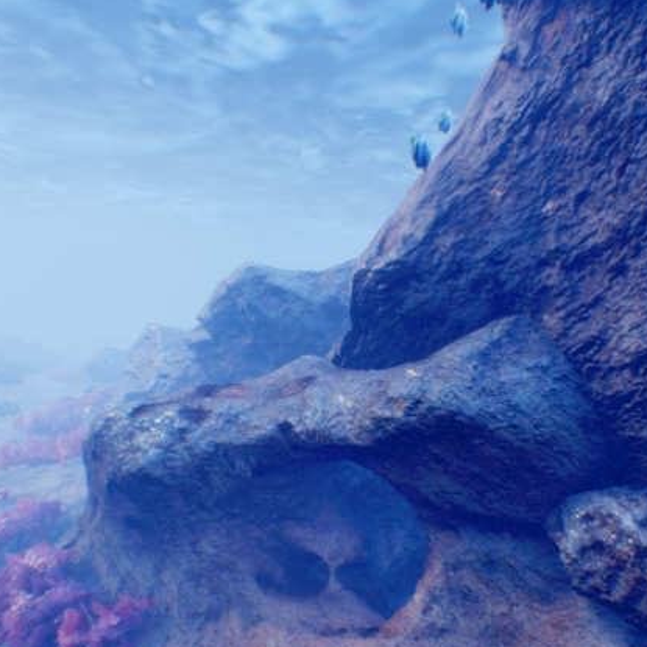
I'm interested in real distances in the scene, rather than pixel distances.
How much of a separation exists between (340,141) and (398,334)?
2111 cm

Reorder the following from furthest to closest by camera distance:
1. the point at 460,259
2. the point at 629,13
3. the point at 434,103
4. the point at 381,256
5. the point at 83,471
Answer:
the point at 434,103
the point at 83,471
the point at 381,256
the point at 460,259
the point at 629,13

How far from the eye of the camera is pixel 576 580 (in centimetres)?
423

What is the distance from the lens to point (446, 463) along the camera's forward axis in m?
5.15

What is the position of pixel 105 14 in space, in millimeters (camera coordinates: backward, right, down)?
(-16500, -6627, -9151)

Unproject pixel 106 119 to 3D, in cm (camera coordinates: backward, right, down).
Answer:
(-2525, -1035, -948)

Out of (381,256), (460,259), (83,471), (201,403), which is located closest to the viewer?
(460,259)

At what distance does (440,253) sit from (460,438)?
227 centimetres

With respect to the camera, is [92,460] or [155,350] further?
[155,350]

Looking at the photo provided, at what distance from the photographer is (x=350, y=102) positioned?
69.8 ft

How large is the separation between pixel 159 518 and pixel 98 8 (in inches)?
626

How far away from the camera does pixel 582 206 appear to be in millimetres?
5317

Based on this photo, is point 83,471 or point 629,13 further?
point 83,471

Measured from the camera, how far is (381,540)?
277 inches

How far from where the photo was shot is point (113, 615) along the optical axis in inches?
236

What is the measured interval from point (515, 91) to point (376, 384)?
3638 mm

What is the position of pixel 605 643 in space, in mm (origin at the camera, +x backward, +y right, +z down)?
(-4074, 2490, 2823)

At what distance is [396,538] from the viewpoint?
6.97 m

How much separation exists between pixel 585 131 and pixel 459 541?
14.5ft

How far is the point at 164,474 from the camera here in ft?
20.8

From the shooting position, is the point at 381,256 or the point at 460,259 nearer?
the point at 460,259

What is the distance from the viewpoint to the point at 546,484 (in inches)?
191

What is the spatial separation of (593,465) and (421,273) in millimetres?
2843
